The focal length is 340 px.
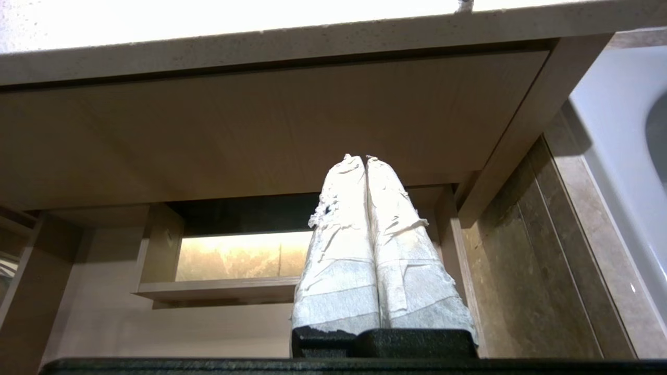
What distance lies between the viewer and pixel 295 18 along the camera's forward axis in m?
0.32

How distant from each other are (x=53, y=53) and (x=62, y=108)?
0.382ft

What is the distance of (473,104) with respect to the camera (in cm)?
45.0

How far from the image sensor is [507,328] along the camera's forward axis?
27.85 inches

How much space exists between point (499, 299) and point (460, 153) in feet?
1.23

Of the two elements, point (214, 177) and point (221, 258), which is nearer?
point (214, 177)

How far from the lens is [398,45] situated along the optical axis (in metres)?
0.34

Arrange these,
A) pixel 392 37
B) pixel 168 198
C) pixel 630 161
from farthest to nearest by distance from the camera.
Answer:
1. pixel 168 198
2. pixel 630 161
3. pixel 392 37

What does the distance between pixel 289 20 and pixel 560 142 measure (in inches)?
17.85

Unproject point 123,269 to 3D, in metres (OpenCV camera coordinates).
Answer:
(-0.500, 0.194, 0.795)

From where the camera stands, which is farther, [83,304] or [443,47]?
[83,304]

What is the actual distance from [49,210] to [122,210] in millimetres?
162

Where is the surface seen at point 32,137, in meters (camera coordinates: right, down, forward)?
(-0.425, -0.070, 0.472)

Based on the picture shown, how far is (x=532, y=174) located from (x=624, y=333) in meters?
0.26

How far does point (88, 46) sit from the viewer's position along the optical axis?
32.7 centimetres

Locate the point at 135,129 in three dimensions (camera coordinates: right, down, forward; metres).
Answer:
(-0.274, -0.081, 0.465)

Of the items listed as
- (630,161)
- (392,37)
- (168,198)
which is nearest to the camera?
(392,37)

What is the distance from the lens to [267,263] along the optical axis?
0.82m

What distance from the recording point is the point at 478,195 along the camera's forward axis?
685 mm

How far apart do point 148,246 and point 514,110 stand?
2.344 ft

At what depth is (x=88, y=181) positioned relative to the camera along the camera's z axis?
0.59 meters

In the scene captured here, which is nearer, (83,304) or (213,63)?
(213,63)

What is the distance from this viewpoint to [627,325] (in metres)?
0.41
